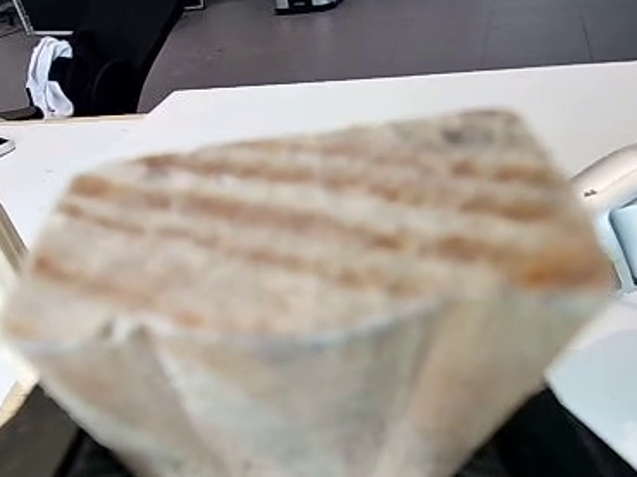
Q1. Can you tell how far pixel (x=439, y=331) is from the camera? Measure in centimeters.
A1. 5.3 centimeters

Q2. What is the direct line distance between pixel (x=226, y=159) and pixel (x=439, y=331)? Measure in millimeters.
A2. 33 millimeters

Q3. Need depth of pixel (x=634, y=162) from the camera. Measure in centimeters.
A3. 23.5 centimeters

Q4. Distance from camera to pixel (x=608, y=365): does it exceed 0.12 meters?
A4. yep

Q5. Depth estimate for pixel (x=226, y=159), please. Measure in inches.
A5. 2.6 inches

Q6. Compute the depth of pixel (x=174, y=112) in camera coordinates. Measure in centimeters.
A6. 63.5 centimeters

